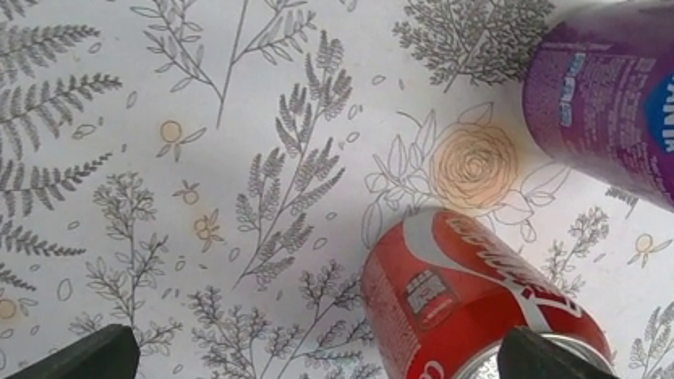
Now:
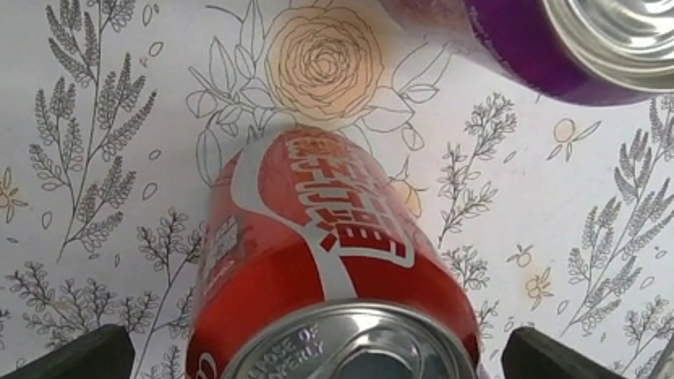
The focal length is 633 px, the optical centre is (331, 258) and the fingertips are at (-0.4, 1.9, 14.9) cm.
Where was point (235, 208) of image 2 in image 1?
[423, 263]
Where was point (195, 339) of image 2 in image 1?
[419, 352]
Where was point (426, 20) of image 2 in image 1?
[592, 153]
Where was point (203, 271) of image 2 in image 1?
[404, 307]
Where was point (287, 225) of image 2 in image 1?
[488, 279]
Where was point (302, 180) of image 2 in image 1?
[479, 250]
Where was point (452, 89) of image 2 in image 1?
[565, 199]
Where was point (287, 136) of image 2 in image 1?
[443, 216]
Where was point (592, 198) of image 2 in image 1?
[657, 299]
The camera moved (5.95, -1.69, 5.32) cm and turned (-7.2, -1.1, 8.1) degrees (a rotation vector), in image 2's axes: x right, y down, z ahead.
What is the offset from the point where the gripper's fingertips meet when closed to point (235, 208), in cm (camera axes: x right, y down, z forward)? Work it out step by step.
Same point in image 1: (423, 263)
Lens distortion: small
With the camera's turn undone = (423, 263) rotated by (7.2, 1.1, -8.1) degrees = (430, 169)
Parallax in x = 430 - 235 = 195 px
Pixels from centre = 430 - 331 = 99 px
Depth = (focal length * move right - pixels from centre * move ahead) / parallax = (633 * 5.95 - 99 * 5.32) / 195 = (3766.35 - 526.68) / 195 = 3239.67 / 195 = 16.6 cm
Right of the camera = (x - centre x) * depth / focal length = (235 - 331) * 16.6 / 633 = -2.5 cm
Down from the camera = (y - centre y) * depth / focal length = (208 - 258) * 16.6 / 633 = -1.3 cm
From the fingertips = (right, down, depth) - fingertips = (-2.5, -1.3, 16.6) - (-0.4, 1.9, 14.9) = (-2.1, -3.2, 1.7) cm
Between the fingers? no
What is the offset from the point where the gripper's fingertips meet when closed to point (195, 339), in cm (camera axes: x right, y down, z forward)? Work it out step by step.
Same point in image 1: (419, 352)
Lens distortion: small
With the camera's turn undone = (419, 352) rotated by (7.2, 1.1, -8.1) degrees = (437, 258)
Parallax in x = 437 - 195 = 242 px
Pixels from centre = 437 - 331 = 106 px
Depth = (focal length * move right - pixels from centre * move ahead) / parallax = (633 * 5.95 - 106 * 5.32) / 242 = (3766.35 - 563.92) / 242 = 3202.43 / 242 = 13.2 cm
Right of the camera = (x - centre x) * depth / focal length = (195 - 331) * 13.2 / 633 = -2.8 cm
Down from the camera = (y - centre y) * depth / focal length = (339 - 258) * 13.2 / 633 = 1.7 cm
From the fingertips = (right, down, depth) - fingertips = (-2.8, 1.7, 13.2) - (-0.4, 1.9, 14.9) = (-2.4, -0.2, -1.7) cm
Between the fingers? maybe
